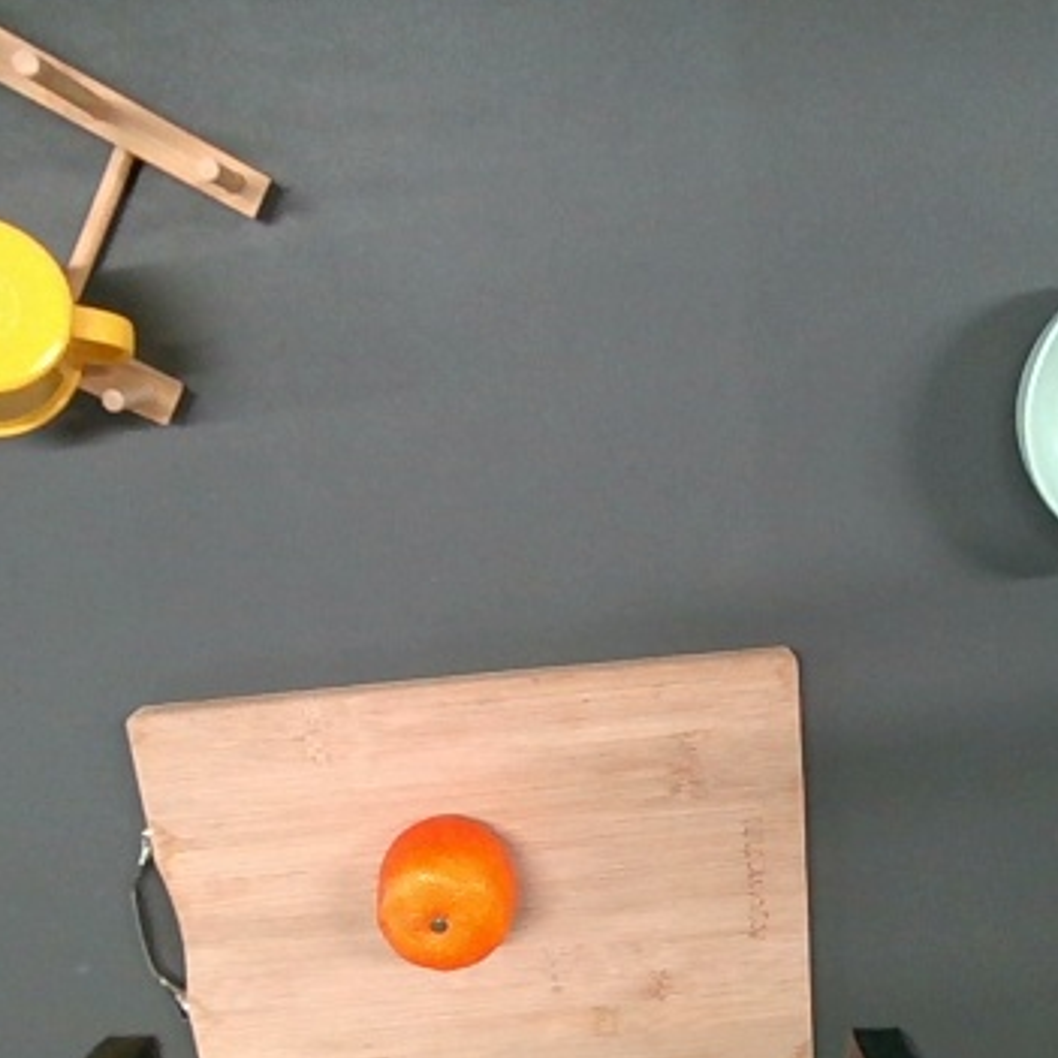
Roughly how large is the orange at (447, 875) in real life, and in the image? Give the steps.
True span: about 7.4 cm
Endpoints: (447, 815), (447, 969)
Span in pixels = 969 - 815 = 154 px
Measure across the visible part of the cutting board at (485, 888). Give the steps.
True span: about 32.6 cm
Endpoints: (178, 916), (802, 860)
Span in pixels = sqrt((802 - 178)^2 + (916 - 860)^2) = 627 px
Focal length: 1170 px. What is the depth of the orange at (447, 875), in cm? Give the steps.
Depth = focal length * true span / span in pixels = 1170 * 7.4 / 154 = 56.2 cm
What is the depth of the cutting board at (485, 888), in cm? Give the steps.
Depth = focal length * true span / span in pixels = 1170 * 32.6 / 627 = 60.8 cm
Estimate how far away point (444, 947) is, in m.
0.547
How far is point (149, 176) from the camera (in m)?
0.518
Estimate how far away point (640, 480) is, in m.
0.559
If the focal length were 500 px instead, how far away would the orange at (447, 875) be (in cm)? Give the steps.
Depth = focal length * true span / span in pixels = 500 * 7.4 / 154 = 24.0 cm
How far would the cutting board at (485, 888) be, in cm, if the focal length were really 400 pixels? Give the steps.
Depth = focal length * true span / span in pixels = 400 * 32.6 / 627 = 20.8 cm
